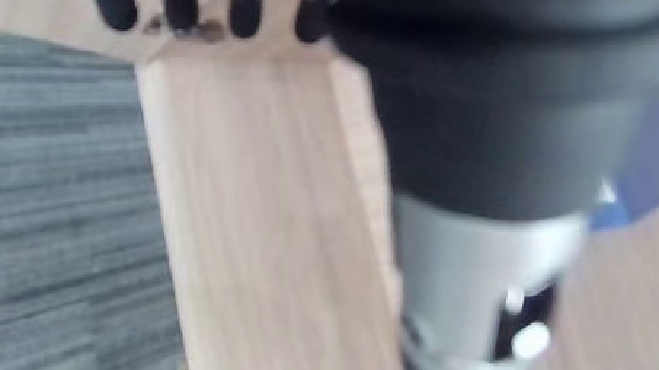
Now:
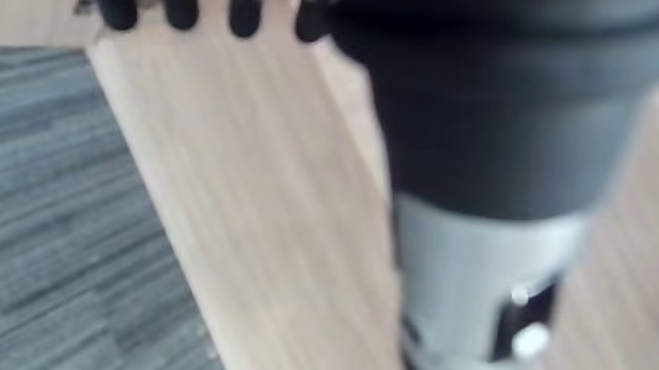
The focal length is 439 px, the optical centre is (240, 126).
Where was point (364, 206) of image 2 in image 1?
[364, 277]
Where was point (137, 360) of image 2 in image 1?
out of view
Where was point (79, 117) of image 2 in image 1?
[114, 127]
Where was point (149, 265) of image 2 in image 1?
[145, 289]
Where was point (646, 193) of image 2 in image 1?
[656, 318]
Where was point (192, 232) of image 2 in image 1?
[198, 264]
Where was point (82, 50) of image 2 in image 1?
[132, 65]
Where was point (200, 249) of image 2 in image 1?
[201, 283]
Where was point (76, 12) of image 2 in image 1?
[144, 31]
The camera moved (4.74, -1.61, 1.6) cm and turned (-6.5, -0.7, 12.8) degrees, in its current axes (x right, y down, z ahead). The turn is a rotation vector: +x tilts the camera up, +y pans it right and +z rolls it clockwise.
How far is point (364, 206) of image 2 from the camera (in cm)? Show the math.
Same point in image 1: (364, 277)
Lens distortion: small
Without the rotation = (364, 277) rotated by (6.5, 0.7, -12.8) degrees = (390, 193)
Shift in x = 390 - 364 = 26 px
Pixels from centre = 390 - 240 = 150 px
Depth = (focal length * move right - pixels from centre * move ahead) / shift = (439 * 4.74 - 150 * 1.6) / 26 = (2080.86 - 240) / 26 = 1840.86 / 26 = 70.8 cm
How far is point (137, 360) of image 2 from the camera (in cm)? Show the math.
Same point in image 1: out of view, so can't triangulate
Estimated depth ≈ 55.1 cm
